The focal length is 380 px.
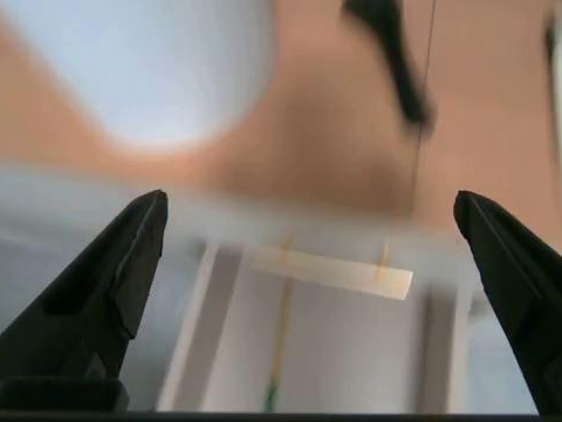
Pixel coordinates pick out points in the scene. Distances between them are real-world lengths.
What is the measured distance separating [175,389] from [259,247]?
226mm

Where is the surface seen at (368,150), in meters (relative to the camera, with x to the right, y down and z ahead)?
(0.061, -0.043, 0.271)

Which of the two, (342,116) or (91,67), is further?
(342,116)

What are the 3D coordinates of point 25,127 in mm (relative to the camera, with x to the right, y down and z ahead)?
(-207, -68, 309)

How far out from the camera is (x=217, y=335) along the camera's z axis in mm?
600

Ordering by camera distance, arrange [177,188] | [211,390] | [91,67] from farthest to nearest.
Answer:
[211,390]
[177,188]
[91,67]

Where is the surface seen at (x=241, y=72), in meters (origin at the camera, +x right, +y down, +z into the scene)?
(-0.028, -0.097, 0.266)

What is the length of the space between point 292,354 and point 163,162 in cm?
43.5

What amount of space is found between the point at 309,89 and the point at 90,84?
6.06 inches

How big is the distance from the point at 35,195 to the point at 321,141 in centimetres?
28.1

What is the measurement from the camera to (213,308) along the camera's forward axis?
0.566 metres

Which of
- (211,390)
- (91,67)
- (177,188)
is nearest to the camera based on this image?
(91,67)

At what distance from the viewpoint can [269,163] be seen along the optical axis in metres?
0.273

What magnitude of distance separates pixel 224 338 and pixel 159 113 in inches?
18.20

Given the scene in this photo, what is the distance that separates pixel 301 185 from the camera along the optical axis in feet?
0.869

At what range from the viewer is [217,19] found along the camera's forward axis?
0.731 feet

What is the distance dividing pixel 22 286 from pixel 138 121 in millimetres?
1153

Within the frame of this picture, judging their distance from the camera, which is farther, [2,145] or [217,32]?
[2,145]

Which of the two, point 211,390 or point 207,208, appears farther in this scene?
point 211,390

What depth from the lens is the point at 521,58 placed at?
0.292 m

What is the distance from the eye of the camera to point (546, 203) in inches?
9.59

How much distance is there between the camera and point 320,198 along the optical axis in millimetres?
260

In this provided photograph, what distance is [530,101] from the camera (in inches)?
10.82
